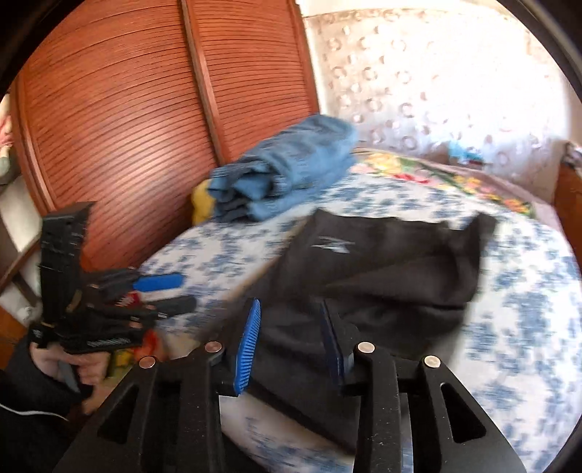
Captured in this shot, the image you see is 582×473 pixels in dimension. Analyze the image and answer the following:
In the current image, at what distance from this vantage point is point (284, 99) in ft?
3.31

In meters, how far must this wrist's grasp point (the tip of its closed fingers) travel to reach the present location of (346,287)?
0.10

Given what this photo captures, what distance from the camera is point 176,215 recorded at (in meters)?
0.82

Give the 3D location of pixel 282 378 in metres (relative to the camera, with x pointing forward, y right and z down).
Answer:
(0.162, -0.005, 0.104)

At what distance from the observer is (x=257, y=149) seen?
0.40m

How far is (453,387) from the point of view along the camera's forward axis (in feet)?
0.16

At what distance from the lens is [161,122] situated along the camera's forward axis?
0.64m

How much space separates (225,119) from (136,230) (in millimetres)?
568

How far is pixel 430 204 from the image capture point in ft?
1.08

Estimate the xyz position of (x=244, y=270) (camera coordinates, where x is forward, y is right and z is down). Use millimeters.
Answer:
(287, -57, 29)

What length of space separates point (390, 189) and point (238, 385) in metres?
0.42

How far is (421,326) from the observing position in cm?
16.1

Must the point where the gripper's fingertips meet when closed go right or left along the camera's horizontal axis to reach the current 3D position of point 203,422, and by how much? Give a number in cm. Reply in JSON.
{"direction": "left", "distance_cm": 2.3}

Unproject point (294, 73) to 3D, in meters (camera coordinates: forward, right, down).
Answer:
(0.978, 0.029, -0.964)

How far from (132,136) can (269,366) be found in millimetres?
818

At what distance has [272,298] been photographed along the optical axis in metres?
0.24

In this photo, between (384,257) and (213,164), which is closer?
(384,257)

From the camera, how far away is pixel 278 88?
3.105ft

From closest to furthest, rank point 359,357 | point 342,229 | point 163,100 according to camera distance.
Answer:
point 359,357, point 342,229, point 163,100

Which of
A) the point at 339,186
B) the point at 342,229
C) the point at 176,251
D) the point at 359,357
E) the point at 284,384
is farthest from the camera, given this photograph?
the point at 339,186

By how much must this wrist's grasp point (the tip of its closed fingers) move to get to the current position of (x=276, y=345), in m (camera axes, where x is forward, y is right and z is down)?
(0.062, -0.012, 0.051)

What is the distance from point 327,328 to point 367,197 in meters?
0.34

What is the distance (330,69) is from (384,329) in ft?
7.89

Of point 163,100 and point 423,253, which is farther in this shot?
point 163,100

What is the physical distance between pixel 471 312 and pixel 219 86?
102.4cm

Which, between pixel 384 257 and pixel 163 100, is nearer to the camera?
pixel 384 257

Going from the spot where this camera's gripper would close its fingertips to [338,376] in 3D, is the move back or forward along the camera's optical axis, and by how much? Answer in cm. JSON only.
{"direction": "back", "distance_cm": 6.4}
